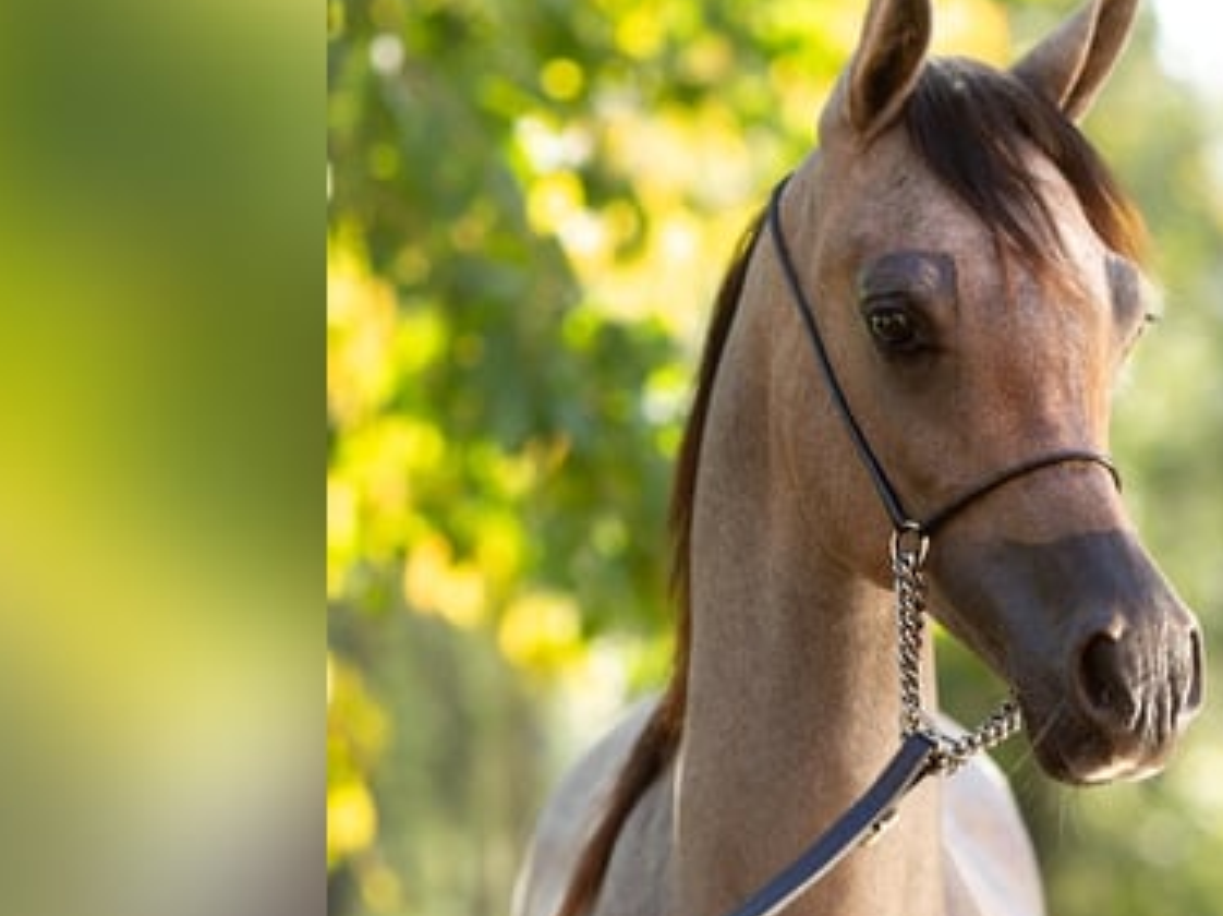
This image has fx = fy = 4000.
range to the metal chain = 282 cm
